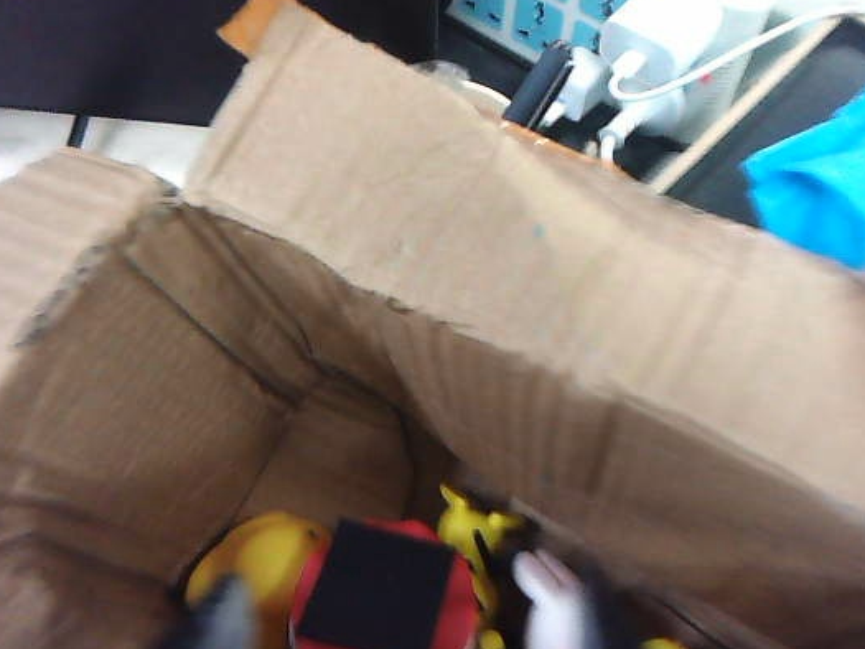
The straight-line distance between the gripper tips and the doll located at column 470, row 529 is 15.3 cm.
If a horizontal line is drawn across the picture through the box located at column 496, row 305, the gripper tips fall below it.
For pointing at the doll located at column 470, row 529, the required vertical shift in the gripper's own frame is down.
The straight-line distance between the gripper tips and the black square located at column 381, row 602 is 11.0 cm.
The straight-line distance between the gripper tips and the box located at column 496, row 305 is 7.8 cm.
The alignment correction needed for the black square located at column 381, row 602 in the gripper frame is 2.0 cm to the left and 8.9 cm down.
